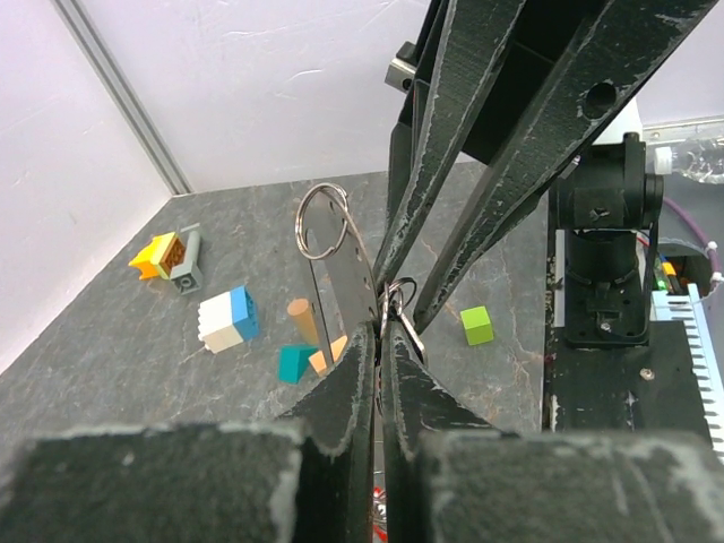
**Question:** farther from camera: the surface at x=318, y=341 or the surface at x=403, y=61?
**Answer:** The surface at x=318, y=341 is the farther one.

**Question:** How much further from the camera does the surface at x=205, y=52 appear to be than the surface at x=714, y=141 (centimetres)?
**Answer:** Approximately 28.5 cm.

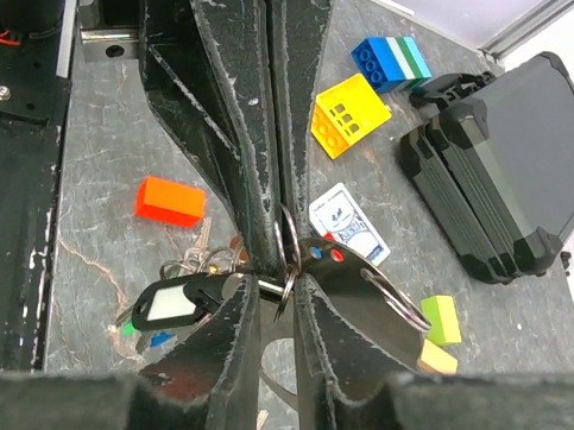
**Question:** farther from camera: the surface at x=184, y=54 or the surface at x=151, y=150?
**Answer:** The surface at x=151, y=150 is the farther one.

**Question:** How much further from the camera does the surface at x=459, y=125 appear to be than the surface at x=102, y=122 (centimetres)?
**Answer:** Approximately 12.2 cm.

